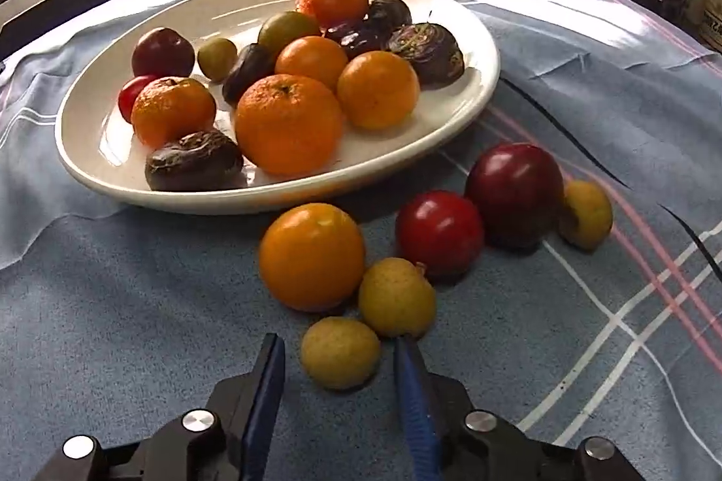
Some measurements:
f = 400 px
I need the dark red plum at the small yellow fruit seen at column 341, row 353. Do I move it left or right in the picture? left
Reply with right or left: which side of the small yellow fruit seen at column 341, row 353 is the blue cloth seen at column 82, row 314 on in the image? left
Which way across the photo must the blue cloth seen at column 82, row 314 be dragged so that it reaches the white plate seen at column 474, row 104? Answer right or left. right
Check this for me: is the red fruit seen at column 440, row 232 narrower than 2 centimeters? True or false? False.
